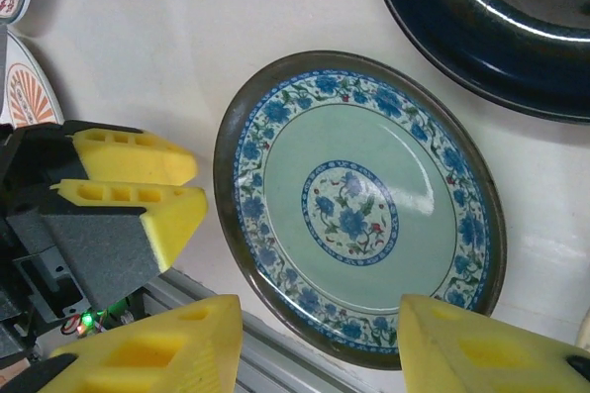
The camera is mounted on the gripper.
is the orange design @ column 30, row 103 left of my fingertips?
Yes
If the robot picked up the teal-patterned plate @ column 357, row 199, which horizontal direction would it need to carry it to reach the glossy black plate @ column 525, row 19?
Right
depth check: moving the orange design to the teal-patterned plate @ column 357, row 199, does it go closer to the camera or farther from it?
Closer
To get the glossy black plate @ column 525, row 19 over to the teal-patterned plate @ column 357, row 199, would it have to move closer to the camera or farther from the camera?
Farther
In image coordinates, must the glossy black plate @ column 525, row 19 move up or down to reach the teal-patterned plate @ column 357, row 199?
Down
